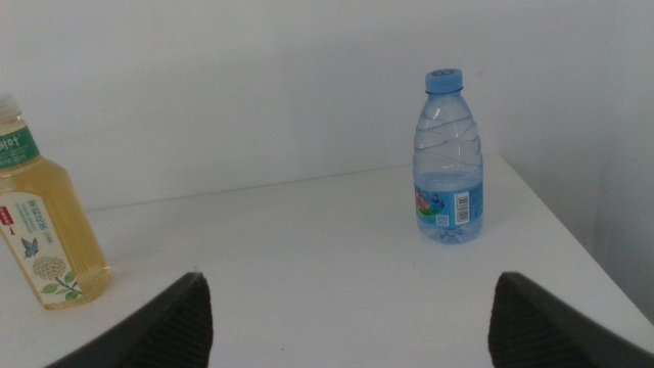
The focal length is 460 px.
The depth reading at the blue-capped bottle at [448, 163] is 16.3 inches.
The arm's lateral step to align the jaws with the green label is 10.8 inches left.
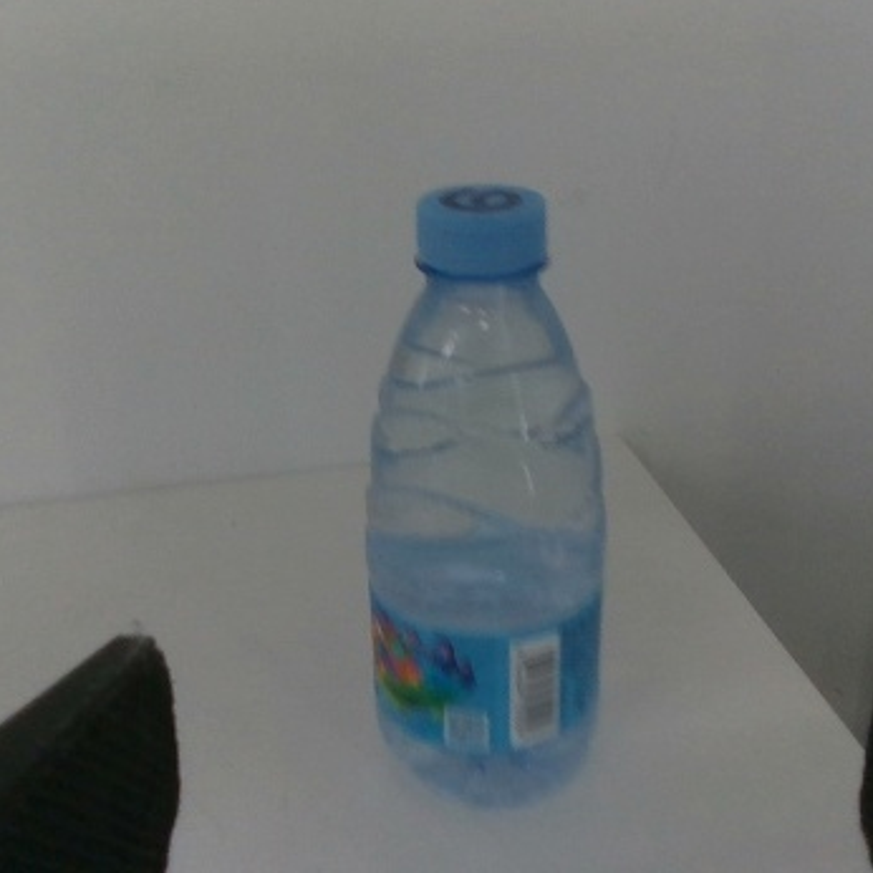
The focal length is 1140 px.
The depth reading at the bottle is 10.7 inches.
